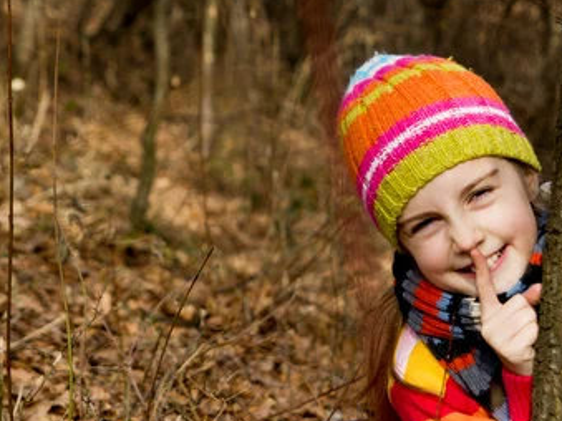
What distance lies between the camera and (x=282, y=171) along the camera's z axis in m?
5.53

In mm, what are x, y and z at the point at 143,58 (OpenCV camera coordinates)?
(-1526, -1684, 11018)

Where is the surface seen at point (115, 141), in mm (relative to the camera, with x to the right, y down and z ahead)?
(-1581, -654, 9445)

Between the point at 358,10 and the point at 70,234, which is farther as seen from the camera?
the point at 358,10

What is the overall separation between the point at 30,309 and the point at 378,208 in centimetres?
279

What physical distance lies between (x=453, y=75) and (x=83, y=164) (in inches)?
232

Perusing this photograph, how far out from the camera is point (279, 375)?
14.8ft

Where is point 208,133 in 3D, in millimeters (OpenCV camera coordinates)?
(-635, -672, 8600)

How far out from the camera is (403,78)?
233 cm

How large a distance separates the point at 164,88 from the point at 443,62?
4162mm

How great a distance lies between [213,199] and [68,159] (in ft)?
3.90

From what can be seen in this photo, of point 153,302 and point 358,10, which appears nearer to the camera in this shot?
point 153,302

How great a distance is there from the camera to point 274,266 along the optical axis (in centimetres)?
541

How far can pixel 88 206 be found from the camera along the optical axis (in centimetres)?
666

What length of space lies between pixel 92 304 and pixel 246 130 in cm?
305

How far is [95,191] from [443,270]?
5.36 m

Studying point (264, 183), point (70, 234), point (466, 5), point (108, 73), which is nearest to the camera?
point (70, 234)

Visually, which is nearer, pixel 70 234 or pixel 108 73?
pixel 70 234

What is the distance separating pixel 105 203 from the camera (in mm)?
7110

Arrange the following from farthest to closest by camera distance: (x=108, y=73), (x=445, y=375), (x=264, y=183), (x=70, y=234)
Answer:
(x=108, y=73), (x=264, y=183), (x=70, y=234), (x=445, y=375)

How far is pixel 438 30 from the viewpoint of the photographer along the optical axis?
875 centimetres

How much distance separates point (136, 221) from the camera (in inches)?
253

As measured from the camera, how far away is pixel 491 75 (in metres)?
8.53
